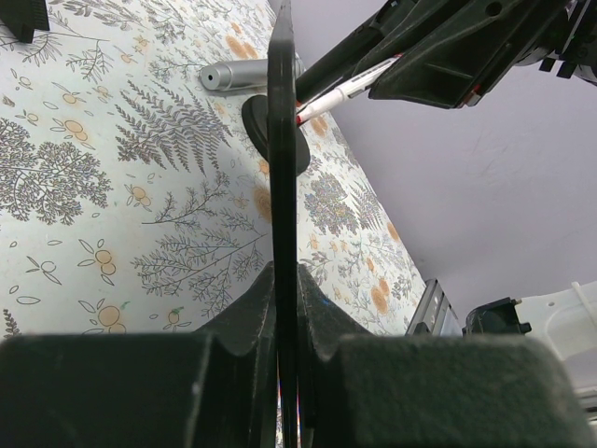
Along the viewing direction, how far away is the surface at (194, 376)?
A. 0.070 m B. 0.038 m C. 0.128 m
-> B
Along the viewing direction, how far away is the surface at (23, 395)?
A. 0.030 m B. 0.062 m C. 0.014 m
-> A
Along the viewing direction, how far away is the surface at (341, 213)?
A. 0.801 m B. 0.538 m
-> B
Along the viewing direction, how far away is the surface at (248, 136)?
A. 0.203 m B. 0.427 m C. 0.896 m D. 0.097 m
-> B
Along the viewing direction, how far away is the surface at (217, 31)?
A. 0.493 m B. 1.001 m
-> A
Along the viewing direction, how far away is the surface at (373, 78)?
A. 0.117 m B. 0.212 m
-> B
